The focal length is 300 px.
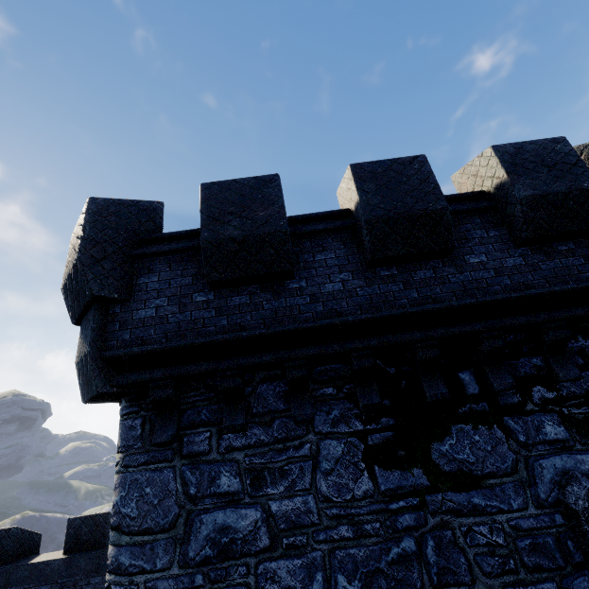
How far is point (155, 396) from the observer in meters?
4.34

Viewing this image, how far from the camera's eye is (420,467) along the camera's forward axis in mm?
4181

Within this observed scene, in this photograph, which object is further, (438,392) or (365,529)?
(438,392)

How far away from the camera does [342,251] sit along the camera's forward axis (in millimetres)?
5090

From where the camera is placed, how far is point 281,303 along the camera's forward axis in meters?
4.74

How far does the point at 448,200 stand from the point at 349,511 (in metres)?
5.25

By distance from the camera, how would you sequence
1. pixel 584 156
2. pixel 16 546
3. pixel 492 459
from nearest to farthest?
1. pixel 492 459
2. pixel 584 156
3. pixel 16 546

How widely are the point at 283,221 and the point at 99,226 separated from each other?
9.90 feet

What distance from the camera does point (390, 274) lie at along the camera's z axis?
4.89 meters

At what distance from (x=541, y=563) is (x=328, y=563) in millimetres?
2632

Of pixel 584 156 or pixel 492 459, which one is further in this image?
pixel 584 156

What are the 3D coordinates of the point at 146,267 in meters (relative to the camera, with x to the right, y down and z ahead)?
(-2.50, -0.46, 5.09)

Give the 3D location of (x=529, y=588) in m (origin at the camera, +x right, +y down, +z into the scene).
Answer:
(2.85, 3.56, 3.63)

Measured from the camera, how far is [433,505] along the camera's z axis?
4.00 meters

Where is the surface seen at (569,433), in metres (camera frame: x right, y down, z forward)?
(3.92, 1.98, 4.30)

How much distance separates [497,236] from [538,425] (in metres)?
2.97

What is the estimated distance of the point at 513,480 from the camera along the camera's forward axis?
4086mm

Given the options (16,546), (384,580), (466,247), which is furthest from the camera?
(16,546)

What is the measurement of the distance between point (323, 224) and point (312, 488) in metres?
4.06

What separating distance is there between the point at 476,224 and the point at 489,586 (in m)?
5.08

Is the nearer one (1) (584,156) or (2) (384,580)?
(2) (384,580)

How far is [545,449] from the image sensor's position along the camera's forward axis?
13.9ft

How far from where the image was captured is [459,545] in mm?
3813
